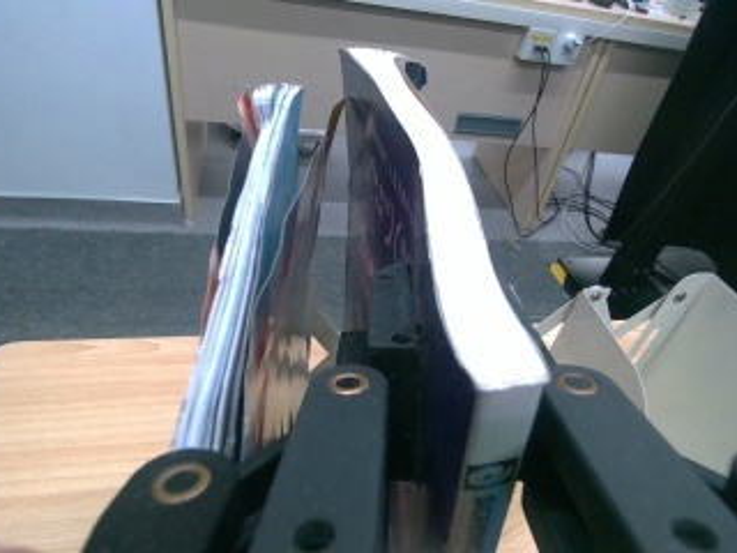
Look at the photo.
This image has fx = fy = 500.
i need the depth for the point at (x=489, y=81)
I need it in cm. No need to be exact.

146 cm

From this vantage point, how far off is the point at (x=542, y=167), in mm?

1711 mm

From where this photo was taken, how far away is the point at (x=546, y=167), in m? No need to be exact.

1.69 m

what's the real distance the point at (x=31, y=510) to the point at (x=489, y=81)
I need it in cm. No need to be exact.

146 cm

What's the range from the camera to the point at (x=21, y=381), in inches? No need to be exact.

15 in

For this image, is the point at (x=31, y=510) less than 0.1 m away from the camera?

No

